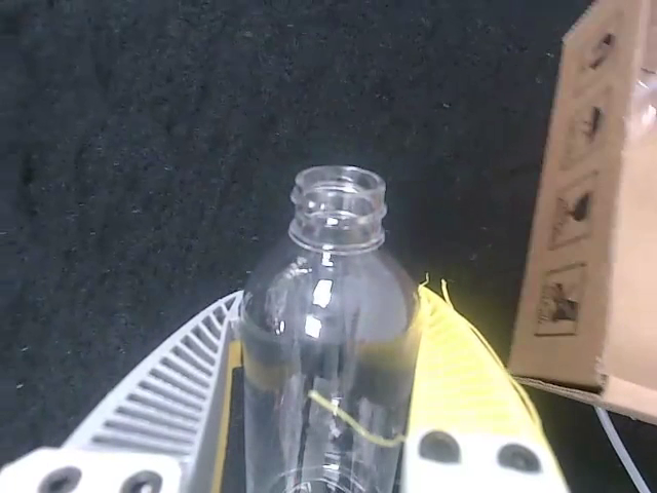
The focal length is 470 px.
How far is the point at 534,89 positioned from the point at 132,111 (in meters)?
0.17

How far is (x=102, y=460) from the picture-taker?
0.235 ft

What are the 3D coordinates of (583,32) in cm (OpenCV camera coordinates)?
(10.9, -8.5, 19.1)

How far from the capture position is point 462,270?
179 mm

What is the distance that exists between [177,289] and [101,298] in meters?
0.03

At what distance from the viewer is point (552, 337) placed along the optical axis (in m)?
0.15

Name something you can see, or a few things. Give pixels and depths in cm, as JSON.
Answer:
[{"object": "uncapped bottle", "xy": [331, 350], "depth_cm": 10.1}]

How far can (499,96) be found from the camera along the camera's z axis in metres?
0.20

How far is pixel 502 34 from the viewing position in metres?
0.20

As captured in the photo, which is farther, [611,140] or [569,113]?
[569,113]

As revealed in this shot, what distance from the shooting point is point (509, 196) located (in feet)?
0.61

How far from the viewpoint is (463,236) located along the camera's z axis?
182 millimetres

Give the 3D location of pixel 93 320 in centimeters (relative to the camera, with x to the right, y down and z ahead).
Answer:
(-7.7, 2.8, 16.3)

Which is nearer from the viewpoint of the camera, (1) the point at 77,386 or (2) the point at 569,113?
(1) the point at 77,386

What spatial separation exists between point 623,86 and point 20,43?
22.0 cm

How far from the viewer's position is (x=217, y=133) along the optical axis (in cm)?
18.2

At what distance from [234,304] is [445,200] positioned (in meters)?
0.10
